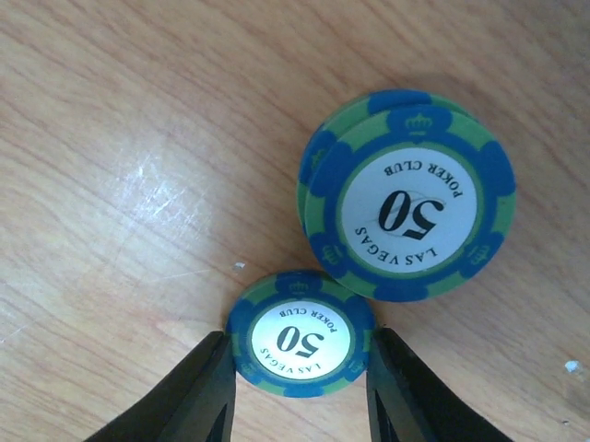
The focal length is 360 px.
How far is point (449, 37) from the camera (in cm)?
6.9
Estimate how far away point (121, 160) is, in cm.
8.1
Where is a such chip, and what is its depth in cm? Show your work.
Location: (300, 329)
Edges: (230, 334), (371, 334)
Apparent span = 371 − 230 = 141 px
Physical span ≈ 3.4 cm
Depth = focal length × physical span ÷ apparent span = 360 × 3.4 ÷ 141 = 8.7 cm
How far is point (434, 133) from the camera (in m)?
0.06
